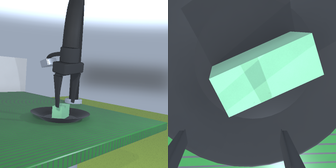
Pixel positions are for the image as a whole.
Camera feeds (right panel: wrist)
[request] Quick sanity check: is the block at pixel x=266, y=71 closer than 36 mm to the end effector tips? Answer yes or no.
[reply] no
